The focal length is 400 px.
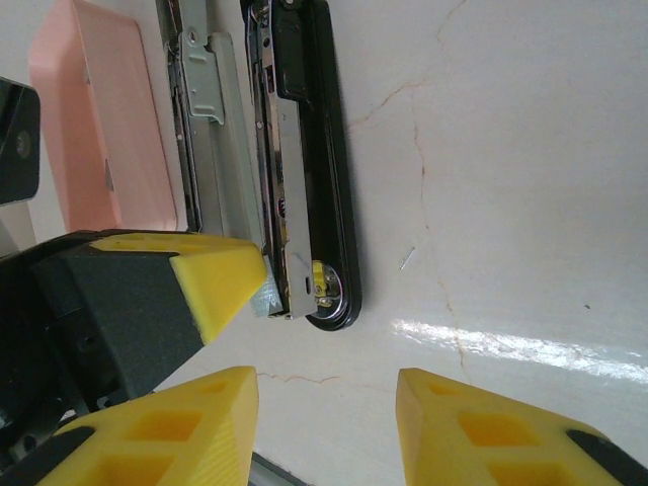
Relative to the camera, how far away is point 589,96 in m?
0.121

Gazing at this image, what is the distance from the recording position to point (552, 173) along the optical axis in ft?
0.433

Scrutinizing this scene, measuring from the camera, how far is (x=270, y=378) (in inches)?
10.36

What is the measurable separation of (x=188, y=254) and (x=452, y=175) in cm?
10.4

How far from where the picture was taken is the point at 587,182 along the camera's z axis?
12.6 centimetres

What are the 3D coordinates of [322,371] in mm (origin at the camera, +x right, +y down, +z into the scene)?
(0, 73, 228)

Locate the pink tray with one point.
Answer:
[102,131]

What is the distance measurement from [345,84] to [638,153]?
0.114 meters

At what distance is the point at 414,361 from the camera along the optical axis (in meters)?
0.184

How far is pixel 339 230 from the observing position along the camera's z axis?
7.20 inches

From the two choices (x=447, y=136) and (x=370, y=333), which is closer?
(x=447, y=136)

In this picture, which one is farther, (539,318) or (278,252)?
(278,252)

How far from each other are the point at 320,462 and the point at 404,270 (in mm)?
146

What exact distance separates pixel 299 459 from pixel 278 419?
0.028m

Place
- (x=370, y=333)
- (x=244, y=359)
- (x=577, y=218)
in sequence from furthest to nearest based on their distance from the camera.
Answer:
(x=244, y=359) > (x=370, y=333) > (x=577, y=218)

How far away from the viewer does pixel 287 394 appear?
25.5cm

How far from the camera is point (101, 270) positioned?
13.2cm

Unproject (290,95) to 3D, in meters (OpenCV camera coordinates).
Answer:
(-0.014, -0.063, 0.170)
